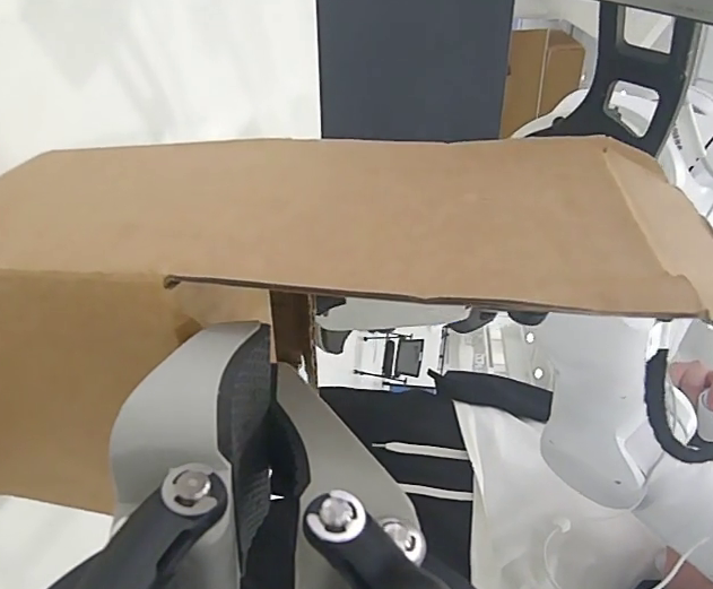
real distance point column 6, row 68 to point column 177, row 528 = 15.1cm.
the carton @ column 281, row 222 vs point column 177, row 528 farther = The carton @ column 281, row 222.
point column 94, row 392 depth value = 11.3cm.
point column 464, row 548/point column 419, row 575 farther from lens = Point column 464, row 548.
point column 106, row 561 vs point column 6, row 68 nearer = Point column 106, row 561.
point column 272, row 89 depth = 41.2cm.
